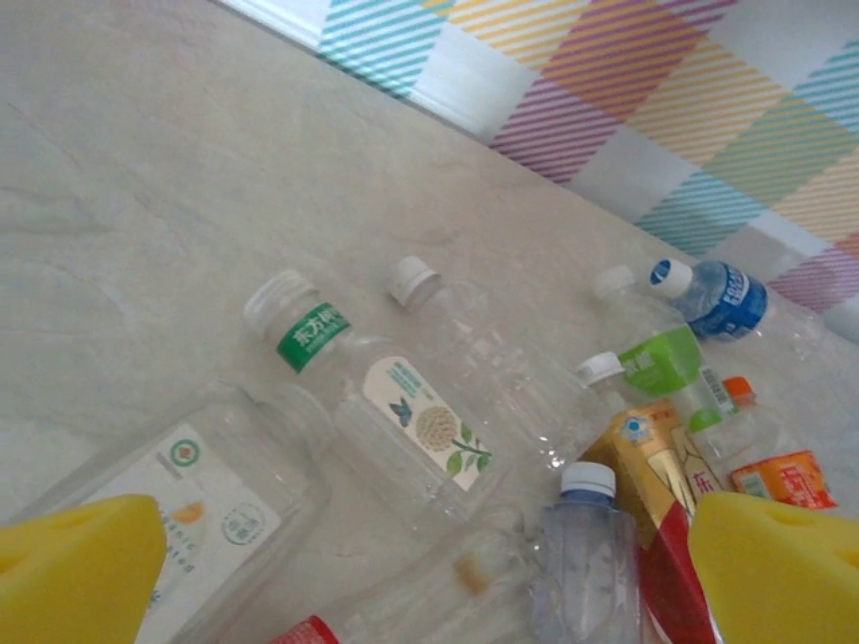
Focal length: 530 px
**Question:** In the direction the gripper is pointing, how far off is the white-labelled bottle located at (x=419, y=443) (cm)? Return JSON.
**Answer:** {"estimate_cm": 13.9}

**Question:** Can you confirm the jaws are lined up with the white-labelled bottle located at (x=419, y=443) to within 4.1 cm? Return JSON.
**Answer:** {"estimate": false}

